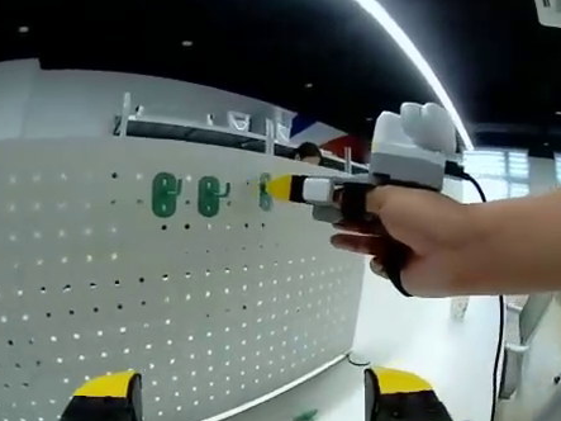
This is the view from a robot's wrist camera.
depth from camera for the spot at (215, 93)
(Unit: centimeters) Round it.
302cm
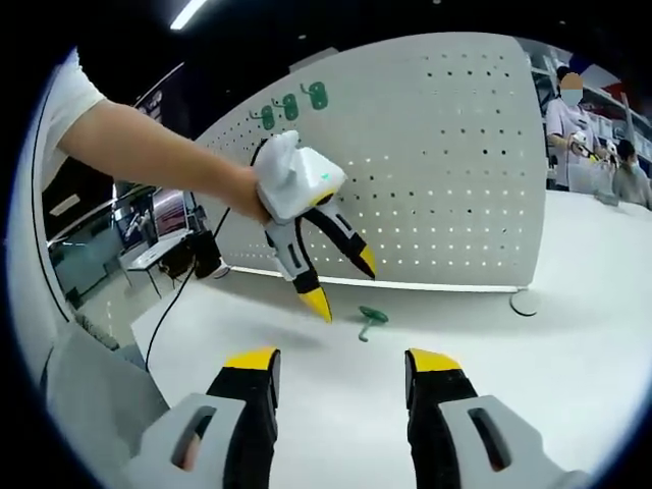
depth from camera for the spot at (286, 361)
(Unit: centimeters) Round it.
25cm
